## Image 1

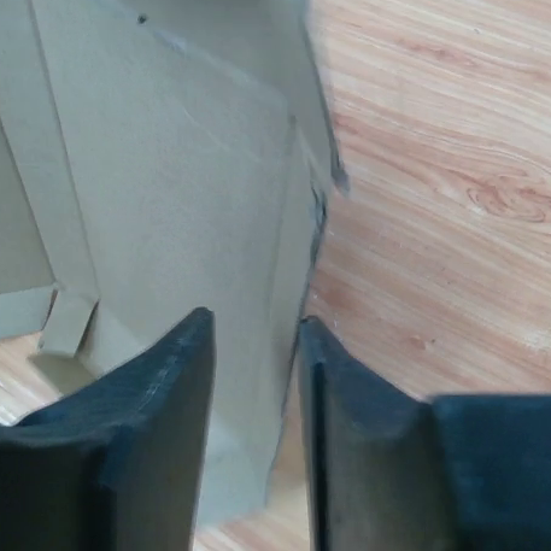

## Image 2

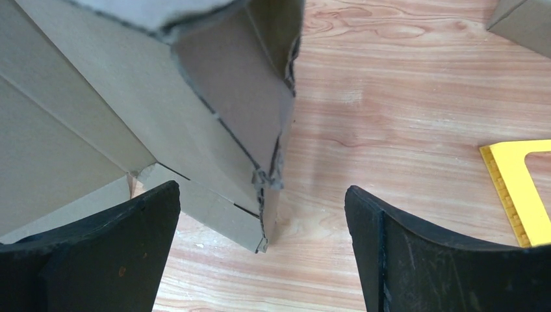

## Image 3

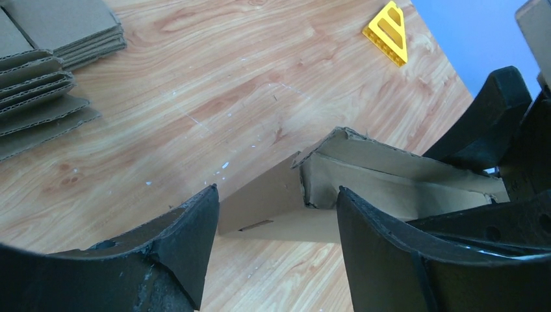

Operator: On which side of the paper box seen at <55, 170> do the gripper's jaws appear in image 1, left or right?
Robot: Right
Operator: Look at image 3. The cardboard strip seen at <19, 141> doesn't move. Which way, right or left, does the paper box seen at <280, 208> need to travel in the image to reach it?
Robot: Left
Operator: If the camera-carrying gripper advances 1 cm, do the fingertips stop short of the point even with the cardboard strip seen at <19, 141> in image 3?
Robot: Yes
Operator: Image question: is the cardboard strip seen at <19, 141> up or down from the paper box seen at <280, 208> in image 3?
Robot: Up
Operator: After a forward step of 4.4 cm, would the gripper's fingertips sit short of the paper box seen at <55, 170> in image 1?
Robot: Yes
